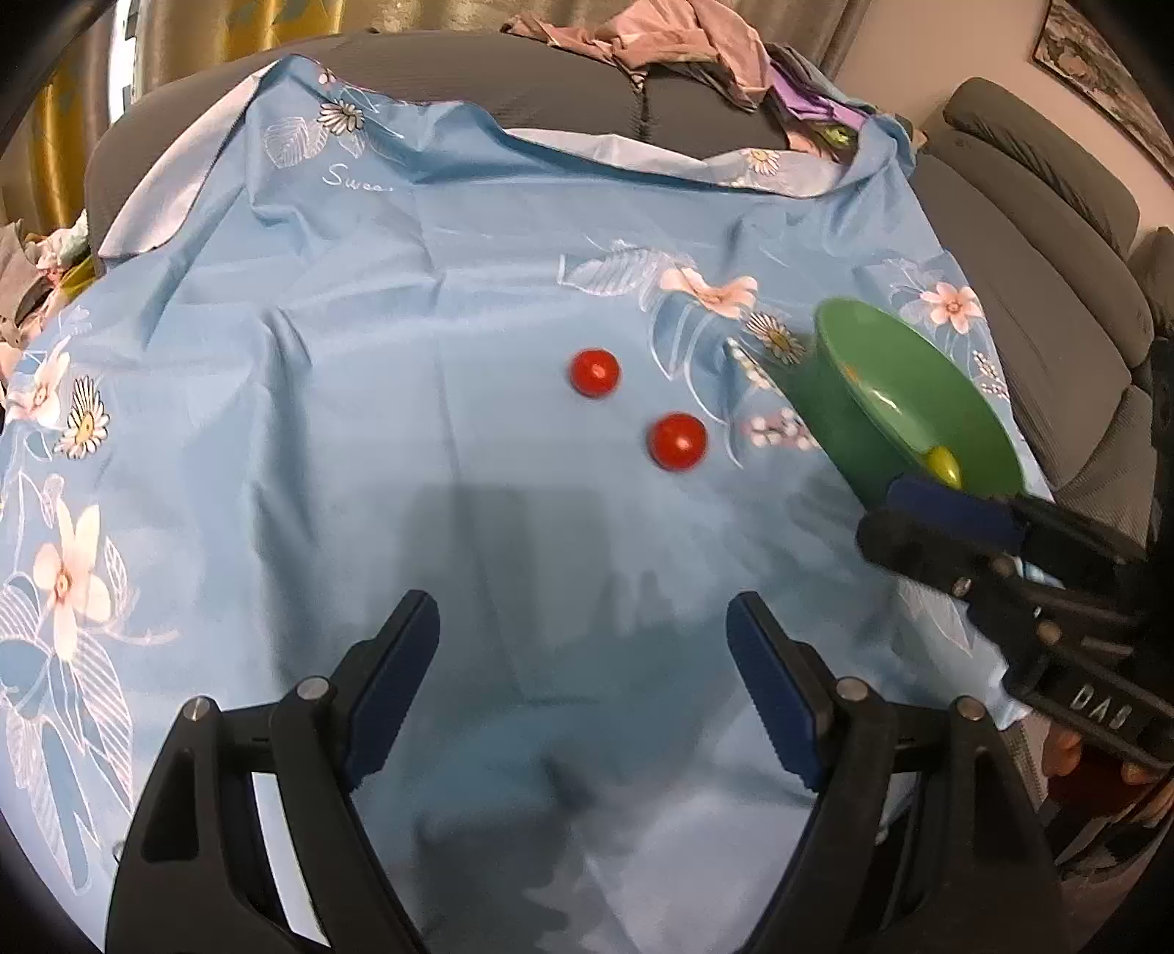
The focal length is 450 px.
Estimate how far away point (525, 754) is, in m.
0.143
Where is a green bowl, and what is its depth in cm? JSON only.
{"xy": [866, 349], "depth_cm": 30.9}
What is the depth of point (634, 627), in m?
0.184
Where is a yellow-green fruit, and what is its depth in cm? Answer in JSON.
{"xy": [939, 461], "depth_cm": 27.4}
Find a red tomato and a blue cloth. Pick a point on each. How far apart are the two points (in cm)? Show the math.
Red tomato: pixel (679, 439), depth ~ 22.5 cm
Blue cloth: pixel (312, 409), depth ~ 20.8 cm
Difference in the image plane ~ 19.6 cm
Depth difference = 22.5 - 20.8 = 1.7 cm
Total distance = sqrt(difference in the image plane**2 + depth difference**2) = sqrt(19.6**2 + 1.7**2) = 19.7 cm
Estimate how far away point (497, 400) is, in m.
0.241
